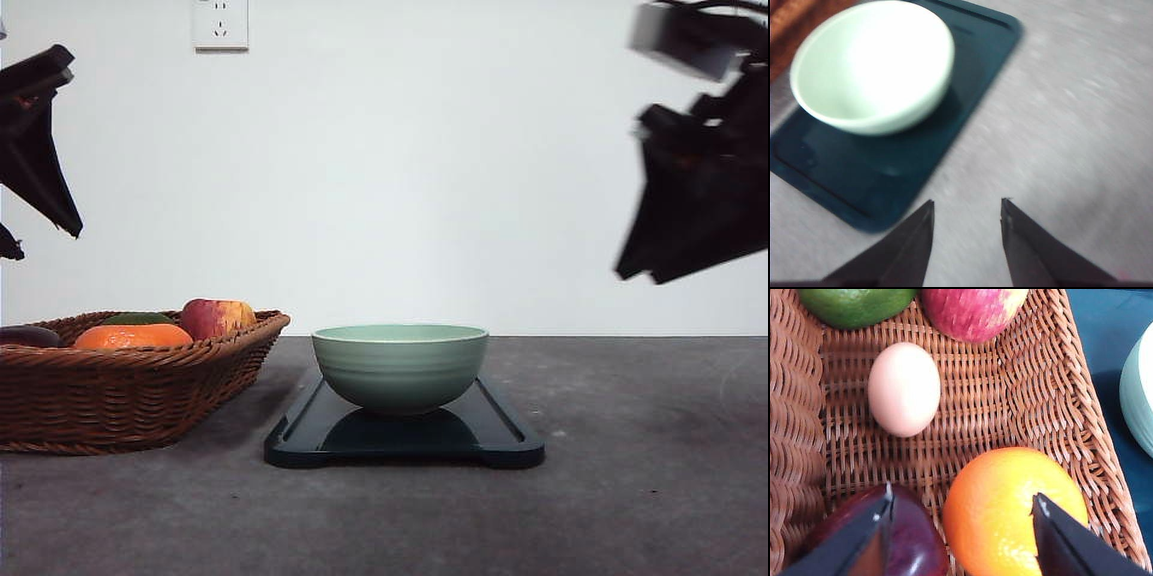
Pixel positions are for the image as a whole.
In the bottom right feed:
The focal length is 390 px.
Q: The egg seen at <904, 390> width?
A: Around 4.3 cm
